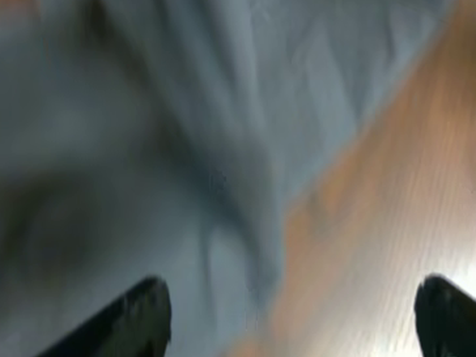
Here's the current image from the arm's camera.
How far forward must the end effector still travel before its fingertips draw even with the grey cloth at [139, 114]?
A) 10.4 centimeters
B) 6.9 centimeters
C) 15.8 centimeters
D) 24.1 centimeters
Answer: D)
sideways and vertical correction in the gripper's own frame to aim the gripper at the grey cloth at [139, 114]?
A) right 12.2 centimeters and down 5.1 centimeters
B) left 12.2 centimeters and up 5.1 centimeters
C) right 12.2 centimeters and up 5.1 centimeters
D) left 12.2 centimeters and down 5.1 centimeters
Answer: D)
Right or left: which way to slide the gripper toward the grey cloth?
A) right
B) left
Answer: B)
